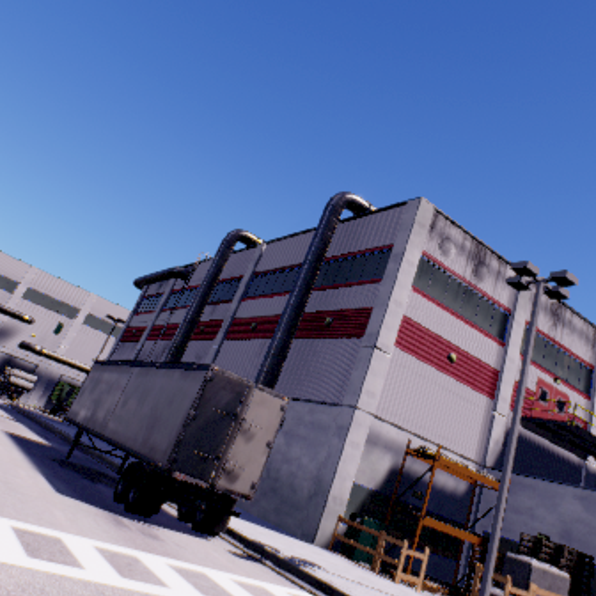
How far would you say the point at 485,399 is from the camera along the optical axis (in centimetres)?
2787

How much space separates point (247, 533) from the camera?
1907cm

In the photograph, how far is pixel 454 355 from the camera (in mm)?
26783

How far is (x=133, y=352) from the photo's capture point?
5360cm

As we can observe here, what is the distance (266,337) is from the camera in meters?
33.6

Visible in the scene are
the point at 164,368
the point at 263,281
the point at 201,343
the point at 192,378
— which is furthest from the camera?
the point at 201,343

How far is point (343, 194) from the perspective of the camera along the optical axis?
30615 millimetres

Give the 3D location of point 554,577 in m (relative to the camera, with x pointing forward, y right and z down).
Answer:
(17.54, 7.67, 8.08)

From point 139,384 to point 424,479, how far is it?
1255 centimetres

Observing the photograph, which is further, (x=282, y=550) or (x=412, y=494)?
(x=412, y=494)

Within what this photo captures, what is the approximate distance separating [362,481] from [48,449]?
13.6 m

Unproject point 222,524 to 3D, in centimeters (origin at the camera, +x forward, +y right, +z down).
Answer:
(1768, -187, 607)

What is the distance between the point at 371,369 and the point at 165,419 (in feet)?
30.6

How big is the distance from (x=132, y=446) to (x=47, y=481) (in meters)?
2.44

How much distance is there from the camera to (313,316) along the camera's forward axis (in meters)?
30.3

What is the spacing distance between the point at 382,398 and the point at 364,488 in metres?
3.45

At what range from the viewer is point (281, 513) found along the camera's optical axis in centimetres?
2528

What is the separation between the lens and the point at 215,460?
1619 cm

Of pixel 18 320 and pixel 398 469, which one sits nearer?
pixel 398 469

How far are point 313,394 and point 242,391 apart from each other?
1076 centimetres

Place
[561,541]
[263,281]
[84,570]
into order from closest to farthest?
[84,570]
[561,541]
[263,281]

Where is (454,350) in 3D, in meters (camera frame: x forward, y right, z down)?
(27.07, 7.60, 2.42)

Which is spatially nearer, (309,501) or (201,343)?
(309,501)
